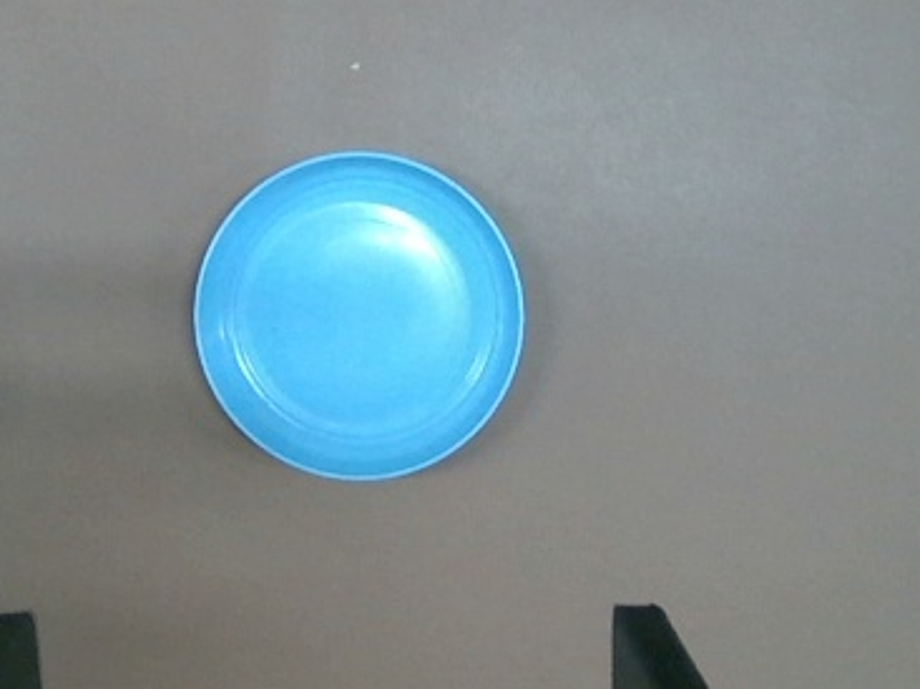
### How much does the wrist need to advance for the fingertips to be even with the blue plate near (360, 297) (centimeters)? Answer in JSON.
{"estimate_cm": 43.4}

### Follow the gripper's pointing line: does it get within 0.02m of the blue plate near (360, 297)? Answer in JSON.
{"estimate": true}

